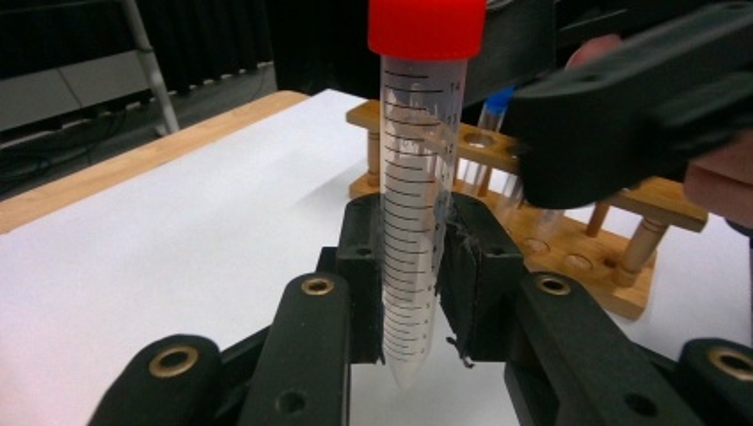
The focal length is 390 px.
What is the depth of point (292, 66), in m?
1.421
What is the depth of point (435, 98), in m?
0.065
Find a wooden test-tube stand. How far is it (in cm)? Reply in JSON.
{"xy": [604, 260], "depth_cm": 28.0}
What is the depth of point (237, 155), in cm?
42.0
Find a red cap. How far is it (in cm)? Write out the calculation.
Pixel: (425, 31)
Edge pixels: (370, 30), (482, 30)
Size in pixels = 482 − 370 = 112 px
Physical size ≈ 1.8 cm
Depth = focal length × physical size ÷ size in pixels = 390 × 1.8 ÷ 112 = 6.3 cm
